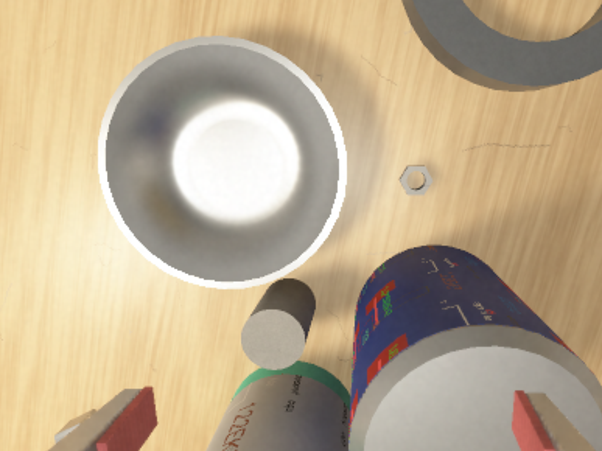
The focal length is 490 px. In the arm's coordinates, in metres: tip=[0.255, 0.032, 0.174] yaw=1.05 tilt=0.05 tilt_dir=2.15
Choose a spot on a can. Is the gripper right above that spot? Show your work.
Can: pixel (458, 406)
Going straight down, the gripper lands at: (348, 263)
Error right in the picture ≈ 0.032 m
Error up in the picture ≈ -0.011 m
Picture right, in the arm's axes = (cos(yaw), sin(yaw)) = (cos(1.05), sin(1.05)) = (0.498, 0.867)
Picture up, in the arm's axes = (-sin(yaw), cos(yaw)) = (-0.867, 0.498)
Move = error right * picture right + error up * picture up = 0.032 * (0.498, 0.867) + (-0.011) * (-0.867, 0.498) = (0.025, 0.022) m
New position = tip + move = (0.255, 0.032) + (0.025, 0.022) = (0.280, 0.054) m
Distance to move = sqrt(0.025^2 + 0.022^2) = 0.033 m
Lined up (within 0.02 m)? 0.033 >= 0.02, so no
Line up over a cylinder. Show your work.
Cylinder: pixel (279, 325)
Going straight down, the gripper lands at: (348, 263)
Error right in the picture ≈ -0.027 m
Error up in the picture ≈ -0.014 m
Picture right, in the arm's axes = (cos(yaw), sin(yaw)) = (cos(1.05), sin(1.05)) = (0.498, 0.867)
Picture up, in the arm's axes = (-sin(yaw), cos(yaw)) = (-0.867, 0.498)
Move = error right * picture right + error up * picture up = -0.027 * (0.498, 0.867) + (-0.014) * (-0.867, 0.498) = (-0.001, -0.030) m
New position = tip + move = (0.255, 0.032) + (-0.001, -0.030) = (0.254, 0.002) m
Distance to move = sqrt((-0.001)^2 + (-0.030)^2) = 0.030 m
Lined up already (within 0.02 m)? 0.030 >= 0.02, so no
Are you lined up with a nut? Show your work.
Nut: pixel (425, 184)
Going straight down, the gripper lands at: (348, 263)
Error right in the picture ≈ 0.035 m
Error up in the picture ≈ 0.038 m
Picture right, in the arm's axes = (cos(yaw), sin(yaw)) = (cos(1.05), sin(1.05)) = (0.498, 0.867)
Picture up, in the arm's axes = (-sin(yaw), cos(yaw)) = (-0.867, 0.498)
Move = error right * picture right + error up * picture up = 0.035 * (0.498, 0.867) + 0.038 * (-0.867, 0.498) = (-0.016, 0.049) m
New position = tip + move = (0.255, 0.032) + (-0.016, 0.049) = (0.239, 0.081) m
Distance to move = sqrt((-0.016)^2 + 0.049^2) = 0.052 m
Lined up (within 0.02 m)? 0.052 >= 0.02, so no
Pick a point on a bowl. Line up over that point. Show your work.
Bowl: pixel (221, 162)
Going straight down, the gripper lands at: (348, 263)
Error right in the picture ≈ -0.057 m
Error up in the picture ≈ 0.048 m
Picture right, in the arm's axes = (cos(yaw), sin(yaw)) = (cos(1.05), sin(1.05)) = (0.498, 0.867)
Picture up, in the arm's axes = (-sin(yaw), cos(yaw)) = (-0.867, 0.498)
Move = error right * picture right + error up * picture up = -0.057 * (0.498, 0.867) + 0.048 * (-0.867, 0.498) = (-0.070, -0.026) m
New position = tip + move = (0.255, 0.032) + (-0.070, -0.026) = (0.185, 0.006) m
Distance to move = sqrt((-0.070)^2 + (-0.026)^2) = 0.075 m
Lined up already (within 0.02 m)? 0.075 >= 0.02, so no
